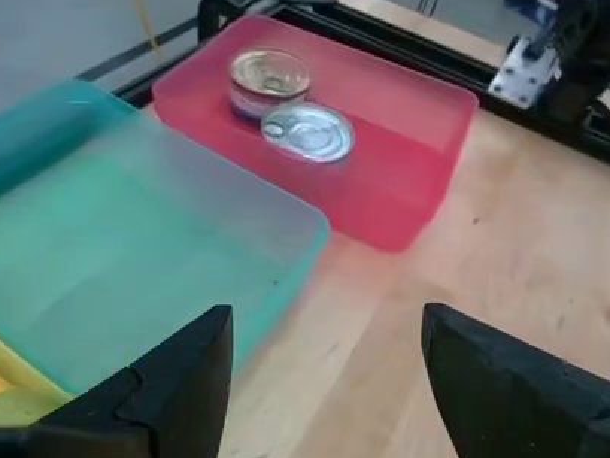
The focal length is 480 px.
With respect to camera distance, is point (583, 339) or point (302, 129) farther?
point (302, 129)

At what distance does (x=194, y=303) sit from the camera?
34.2cm

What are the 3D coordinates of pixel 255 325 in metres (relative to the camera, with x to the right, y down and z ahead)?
(-0.033, 0.064, 0.316)

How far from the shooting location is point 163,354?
0.078 m

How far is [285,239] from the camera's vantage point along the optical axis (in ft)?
1.186

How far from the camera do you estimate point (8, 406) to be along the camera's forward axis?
20.2 cm

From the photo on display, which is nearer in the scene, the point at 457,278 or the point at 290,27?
the point at 457,278

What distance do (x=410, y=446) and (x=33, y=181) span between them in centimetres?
35.0

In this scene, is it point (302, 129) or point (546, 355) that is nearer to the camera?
point (546, 355)

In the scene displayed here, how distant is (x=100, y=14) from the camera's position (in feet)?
7.183

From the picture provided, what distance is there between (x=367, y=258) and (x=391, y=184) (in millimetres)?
96

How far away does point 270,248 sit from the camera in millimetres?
376

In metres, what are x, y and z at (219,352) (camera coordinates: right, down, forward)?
(-0.016, 0.023, 0.089)

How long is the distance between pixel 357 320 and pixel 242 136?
0.166 meters

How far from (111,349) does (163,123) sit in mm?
191

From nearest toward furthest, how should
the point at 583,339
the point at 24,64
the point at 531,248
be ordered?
the point at 583,339
the point at 531,248
the point at 24,64

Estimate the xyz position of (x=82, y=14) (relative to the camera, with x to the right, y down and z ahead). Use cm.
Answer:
(-102.1, -98.6, 217.3)

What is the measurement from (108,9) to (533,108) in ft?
7.332

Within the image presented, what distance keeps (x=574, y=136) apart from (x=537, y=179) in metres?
0.088

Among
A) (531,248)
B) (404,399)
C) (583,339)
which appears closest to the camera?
(404,399)

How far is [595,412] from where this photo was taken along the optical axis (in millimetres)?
60

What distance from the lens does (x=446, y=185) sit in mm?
400

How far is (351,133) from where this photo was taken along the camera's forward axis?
445mm
